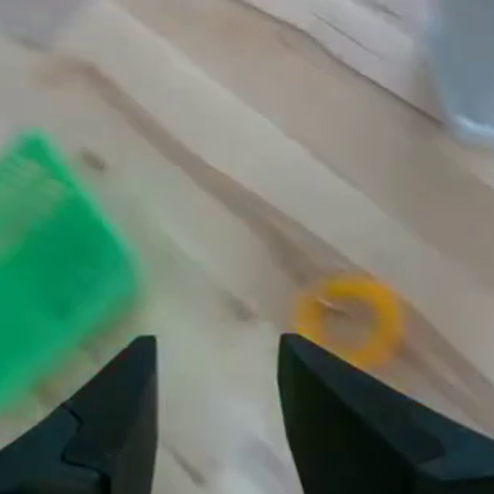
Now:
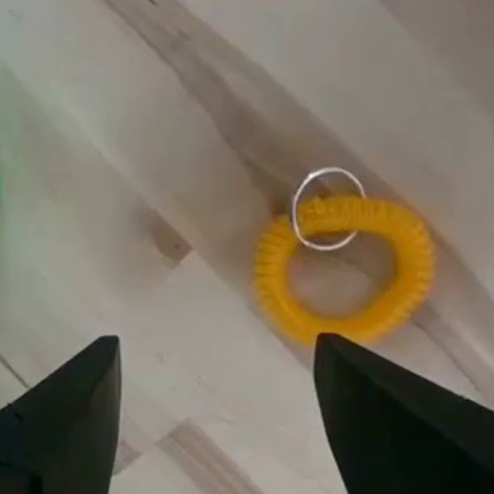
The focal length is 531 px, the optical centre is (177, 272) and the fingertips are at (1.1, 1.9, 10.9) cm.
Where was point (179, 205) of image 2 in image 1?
[250, 293]
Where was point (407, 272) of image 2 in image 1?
[386, 320]
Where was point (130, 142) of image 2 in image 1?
[222, 260]
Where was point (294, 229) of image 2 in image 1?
[320, 304]
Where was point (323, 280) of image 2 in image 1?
[339, 330]
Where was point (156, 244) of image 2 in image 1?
[236, 313]
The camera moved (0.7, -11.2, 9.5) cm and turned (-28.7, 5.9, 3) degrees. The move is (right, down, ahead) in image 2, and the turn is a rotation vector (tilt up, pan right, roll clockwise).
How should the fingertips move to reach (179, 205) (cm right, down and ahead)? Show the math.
Match in image 1: (250, 293)
Lens distortion: small
With the camera's turn undone = (250, 293) rotated by (28.7, -5.9, -3) degrees = (192, 6)
Parallax in y = 6 − 205 = -199 px
Pixels from centre = 6 − 272 = -266 px
Depth = (focal length × move down − pixels from centre × move ahead) / parallax = (531 × (-11.2) − (-266) × 9.5) / (-199) = (-5947.2 − (-2527)) / (-199) = -3420.2 / (-199) = 17.2 cm
Right of the camera = (x − centre x) × depth / focal length = (179 − 177) × 17.2 / 531 = 0.1 cm
Down from the camera = (y − centre y) × depth / focal length = (205 − 272) × 17.2 / 531 = -2.2 cm
Offset = (right, down, depth) − fingertips = (0.1, -2.2, 17.2) − (1.1, 1.9, 10.9) = (-1.0, -4.1, 6.3) cm
Between the fingers? no
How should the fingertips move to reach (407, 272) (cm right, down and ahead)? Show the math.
Match in image 1: (386, 320)
Lens distortion: small
With the camera's turn undone = (386, 320) rotated by (28.7, -5.9, -3) degrees = (335, 33)
Parallax in y = 33 − 272 = -239 px
Pixels from centre = 33 − 272 = -239 px
Depth = (focal length × move down − pixels from centre × move ahead) / parallax = (531 × (-11.2) − (-239) × 9.5) / (-239) = (-5947.2 − (-2270.5)) / (-239) = -3676.7 / (-239) = 15.4 cm
Right of the camera = (x − centre x) × depth / focal length = (407 − 177) × 15.4 / 531 = 6.7 cm
Down from the camera = (y − centre y) × depth / focal length = (272 − 272) × 15.4 / 531 = 0.0 cm
Offset = (right, down, depth) − fingertips = (6.7, 0.0, 15.4) − (1.1, 1.9, 10.9) = (5.6, -1.9, 4.5) cm
Between the fingers? no
